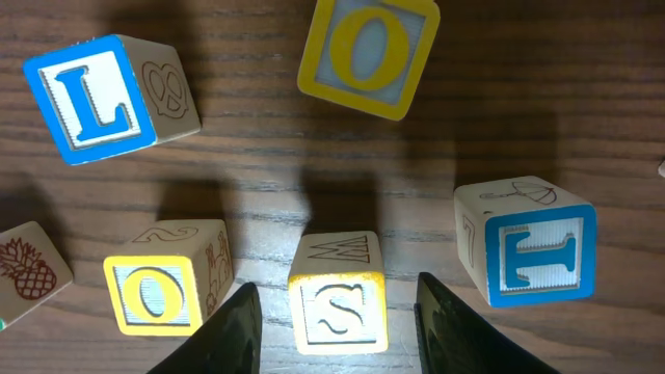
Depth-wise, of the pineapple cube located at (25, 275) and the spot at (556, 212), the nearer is the spot at (556, 212).
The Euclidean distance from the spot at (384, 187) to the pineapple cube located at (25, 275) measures 5.4 in.
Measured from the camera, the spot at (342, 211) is 5.0 in away.
